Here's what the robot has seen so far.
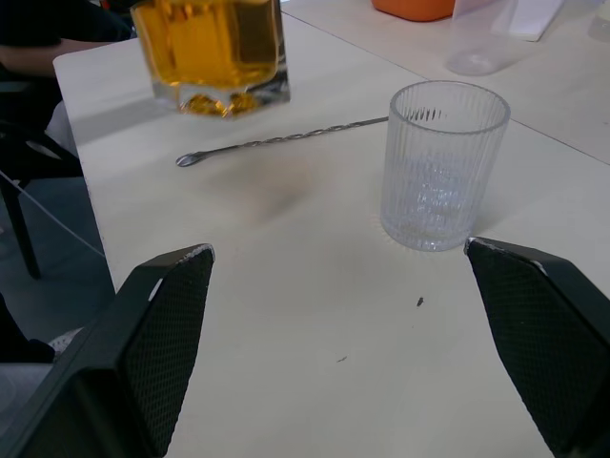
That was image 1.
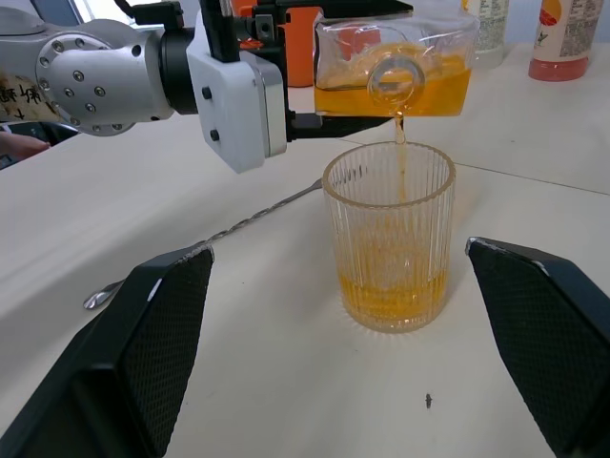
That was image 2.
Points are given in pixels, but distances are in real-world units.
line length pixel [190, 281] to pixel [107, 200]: 38.1 cm.
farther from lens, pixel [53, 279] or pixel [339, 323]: Pixel [53, 279].
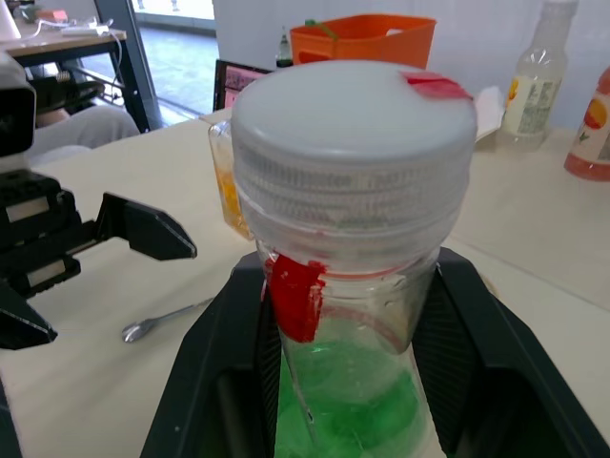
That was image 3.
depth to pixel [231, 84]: 112.4 cm.
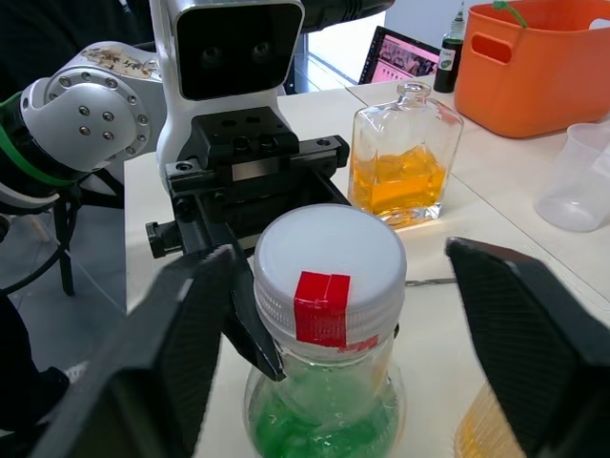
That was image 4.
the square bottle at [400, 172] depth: 35.3 cm.
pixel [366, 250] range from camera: 8.4 cm.
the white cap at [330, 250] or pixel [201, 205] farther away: Pixel [201, 205].
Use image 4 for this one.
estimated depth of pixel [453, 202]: 43.0 cm.
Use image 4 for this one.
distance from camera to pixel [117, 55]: 21.4 cm.
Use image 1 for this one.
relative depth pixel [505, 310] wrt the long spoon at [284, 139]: -28.2 cm.
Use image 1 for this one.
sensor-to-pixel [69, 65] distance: 55.5 cm.
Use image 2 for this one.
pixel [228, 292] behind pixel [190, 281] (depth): 18.3 cm.
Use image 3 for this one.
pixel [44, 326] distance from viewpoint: 12.8 cm.
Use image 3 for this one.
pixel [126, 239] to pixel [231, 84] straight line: 102.0 cm.
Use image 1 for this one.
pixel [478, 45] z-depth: 43.4 cm.
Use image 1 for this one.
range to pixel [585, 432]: 6.3 cm.
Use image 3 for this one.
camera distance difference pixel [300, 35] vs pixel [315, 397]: 52.9 cm.
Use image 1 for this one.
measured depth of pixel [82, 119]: 42.8 cm.
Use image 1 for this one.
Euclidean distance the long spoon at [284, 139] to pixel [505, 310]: 30.7 cm.
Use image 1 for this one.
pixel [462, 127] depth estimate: 24.6 cm.
